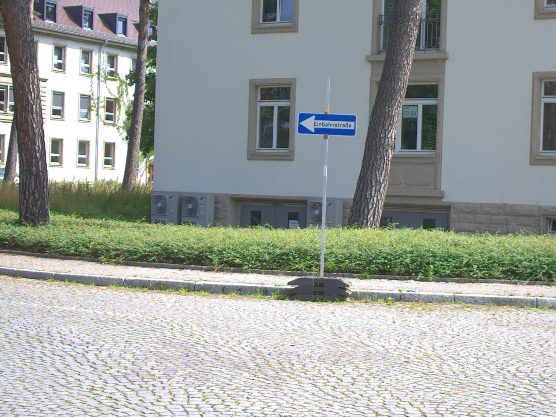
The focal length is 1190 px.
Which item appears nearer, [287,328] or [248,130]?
[287,328]

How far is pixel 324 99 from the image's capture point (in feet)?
106

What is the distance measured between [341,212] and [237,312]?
1797 centimetres

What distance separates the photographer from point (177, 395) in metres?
8.36

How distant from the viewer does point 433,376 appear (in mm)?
9389

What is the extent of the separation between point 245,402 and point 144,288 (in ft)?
28.4

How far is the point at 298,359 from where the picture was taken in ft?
33.0

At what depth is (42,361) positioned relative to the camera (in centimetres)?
972

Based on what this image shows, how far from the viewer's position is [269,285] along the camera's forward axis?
16.5 meters

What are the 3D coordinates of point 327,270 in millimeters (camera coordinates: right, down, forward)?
(749, 935, 17952)

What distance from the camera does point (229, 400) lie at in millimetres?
8150

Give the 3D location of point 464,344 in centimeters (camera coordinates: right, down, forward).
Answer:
(177, 128, 1131)

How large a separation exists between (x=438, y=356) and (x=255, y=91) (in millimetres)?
23762

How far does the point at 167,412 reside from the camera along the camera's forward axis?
7851 millimetres

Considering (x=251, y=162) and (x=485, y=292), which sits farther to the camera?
(x=251, y=162)

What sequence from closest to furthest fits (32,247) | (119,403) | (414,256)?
(119,403) < (414,256) < (32,247)

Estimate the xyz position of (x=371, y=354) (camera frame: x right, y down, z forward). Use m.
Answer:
(0.82, 1.28, 10.48)

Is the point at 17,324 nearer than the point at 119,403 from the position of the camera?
No

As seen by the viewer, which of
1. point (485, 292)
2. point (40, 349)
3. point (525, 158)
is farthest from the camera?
point (525, 158)

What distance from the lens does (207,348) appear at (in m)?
10.6

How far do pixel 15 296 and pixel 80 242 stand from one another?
16.5 ft

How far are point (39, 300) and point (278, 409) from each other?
22.7 ft

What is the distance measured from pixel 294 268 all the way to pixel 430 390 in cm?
932
